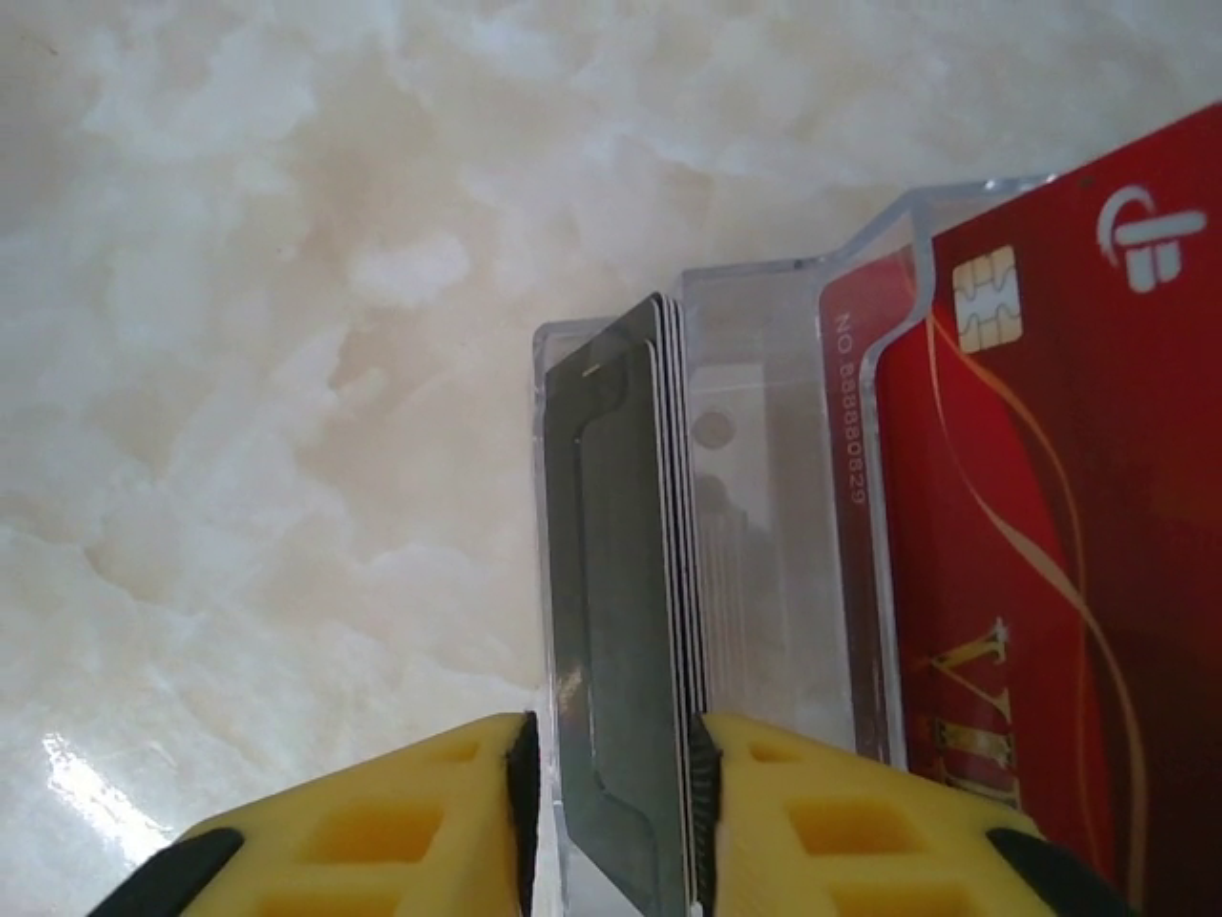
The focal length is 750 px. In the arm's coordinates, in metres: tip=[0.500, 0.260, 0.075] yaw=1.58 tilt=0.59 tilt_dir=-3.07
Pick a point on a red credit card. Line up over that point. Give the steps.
Red credit card: pixel (1030, 554)
Going straight down, the gripper lands at: (621, 720)
Offset right in the picture ≈ 0.046 m
Offset up in the picture ≈ 0.024 m
Picture right, in the arm's axes = (cos(yaw), sin(yaw)) = (cos(1.58), sin(1.58)) = (-0.009, 1.000)
Picture up, in the arm's axes = (-sin(yaw), cos(yaw)) = (-1.000, -0.009)
Move = offset right * picture right + offset up * picture up = 0.046 * (-0.009, 1.000) + 0.024 * (-1.000, -0.009) = (-0.024, 0.046) m
Goal = tip + move = (0.500, 0.260) + (-0.024, 0.046) = (0.476, 0.306) m
Length of the move = sqrt((-0.024)^2 + 0.046^2) = 0.052 m
Lined up before moving (within 0.02 m)? 0.052 >= 0.02, so no
